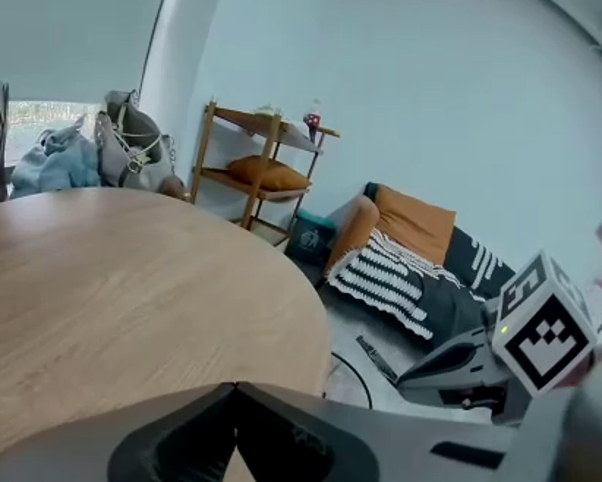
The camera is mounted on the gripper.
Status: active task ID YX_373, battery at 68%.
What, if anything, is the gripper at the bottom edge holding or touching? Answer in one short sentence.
It doesn't appear to be holding anything.
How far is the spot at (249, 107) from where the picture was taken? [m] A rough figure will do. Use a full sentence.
The camera is separated from the spot at (249, 107) by 0.91 m.
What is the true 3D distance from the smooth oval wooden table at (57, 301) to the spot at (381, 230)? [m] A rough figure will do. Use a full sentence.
The smooth oval wooden table at (57, 301) and the spot at (381, 230) are 1.43 m apart.
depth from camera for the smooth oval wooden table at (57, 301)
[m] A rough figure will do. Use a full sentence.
The camera is separated from the smooth oval wooden table at (57, 301) by 0.10 m.
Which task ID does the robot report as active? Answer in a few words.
YX_373
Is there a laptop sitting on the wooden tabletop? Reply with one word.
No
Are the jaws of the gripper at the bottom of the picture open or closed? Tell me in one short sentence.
The gripper's black jaws look closed.
